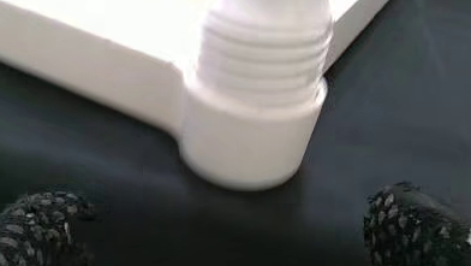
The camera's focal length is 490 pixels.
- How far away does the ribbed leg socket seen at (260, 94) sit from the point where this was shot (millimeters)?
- Approx. 174 millimeters
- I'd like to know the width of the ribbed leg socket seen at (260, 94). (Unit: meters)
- Approx. 0.052 meters
